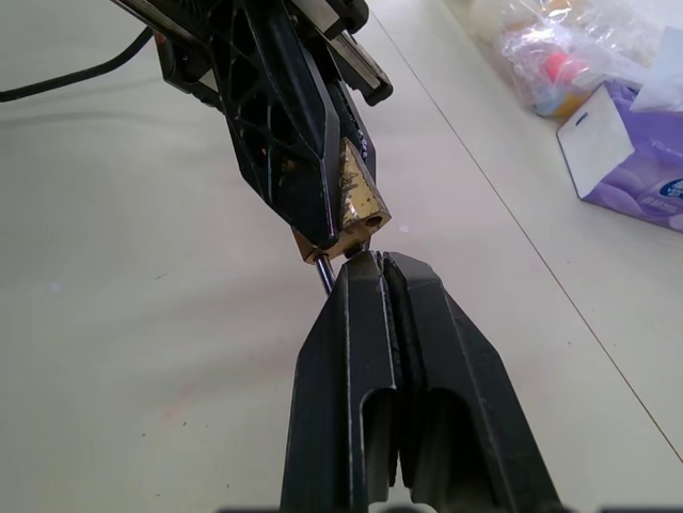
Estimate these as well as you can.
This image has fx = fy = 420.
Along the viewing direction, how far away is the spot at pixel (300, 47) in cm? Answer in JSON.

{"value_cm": 10}

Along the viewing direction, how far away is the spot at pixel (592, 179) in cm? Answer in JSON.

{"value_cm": 32}

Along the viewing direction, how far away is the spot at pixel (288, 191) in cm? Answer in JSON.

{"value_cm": 11}

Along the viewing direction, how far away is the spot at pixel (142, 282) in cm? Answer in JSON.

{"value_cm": 20}

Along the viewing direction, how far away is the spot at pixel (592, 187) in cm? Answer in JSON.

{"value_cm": 32}

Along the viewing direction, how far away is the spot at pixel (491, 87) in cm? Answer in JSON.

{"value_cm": 41}

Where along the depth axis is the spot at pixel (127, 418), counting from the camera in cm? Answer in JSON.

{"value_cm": 17}

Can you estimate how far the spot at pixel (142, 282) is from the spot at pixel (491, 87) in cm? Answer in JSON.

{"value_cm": 37}

